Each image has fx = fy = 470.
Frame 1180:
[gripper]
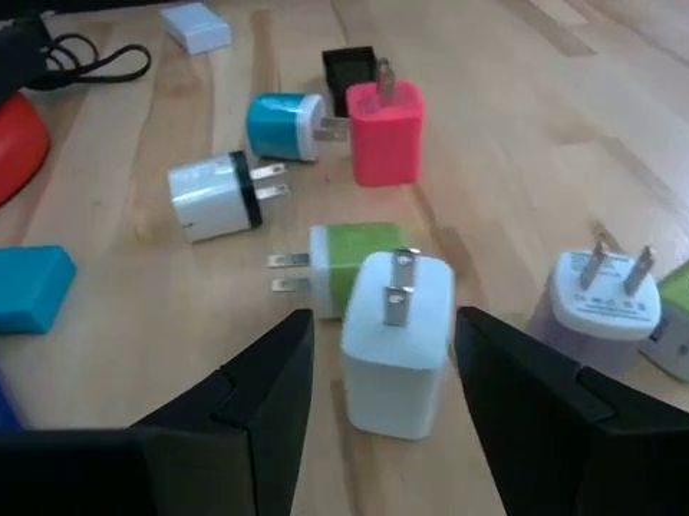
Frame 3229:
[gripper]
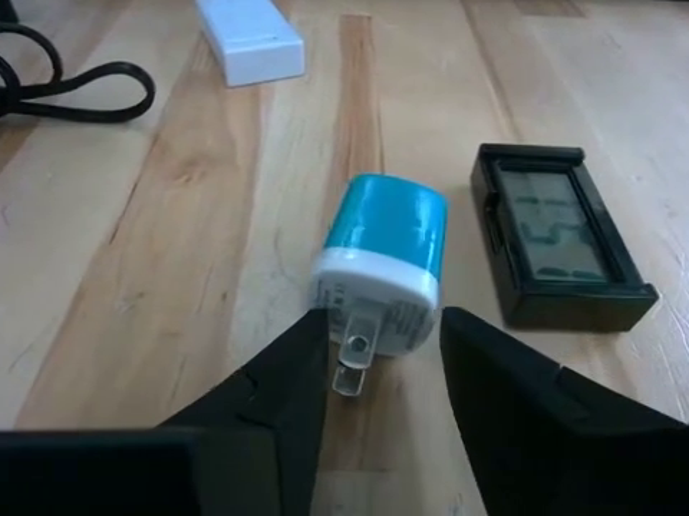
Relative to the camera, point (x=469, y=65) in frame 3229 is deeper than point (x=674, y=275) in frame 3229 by eighty-one millimetres.
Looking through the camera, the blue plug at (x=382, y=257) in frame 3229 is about ninety-nine millimetres away.
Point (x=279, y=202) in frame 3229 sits one hundred fifty-three millimetres from the camera.
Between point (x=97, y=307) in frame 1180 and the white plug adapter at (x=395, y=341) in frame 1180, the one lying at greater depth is point (x=97, y=307) in frame 1180.
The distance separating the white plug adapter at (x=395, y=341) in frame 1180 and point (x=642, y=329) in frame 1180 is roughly seventy-two millimetres.
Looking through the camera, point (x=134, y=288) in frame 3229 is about one hundred twenty-nine millimetres away.
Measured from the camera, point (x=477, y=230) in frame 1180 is two hundred eight millimetres away.
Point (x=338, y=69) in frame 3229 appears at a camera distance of two hundred thirteen millimetres.
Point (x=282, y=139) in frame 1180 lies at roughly two hundred thirty-five millimetres from the camera.
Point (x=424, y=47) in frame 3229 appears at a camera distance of two hundred thirty millimetres.
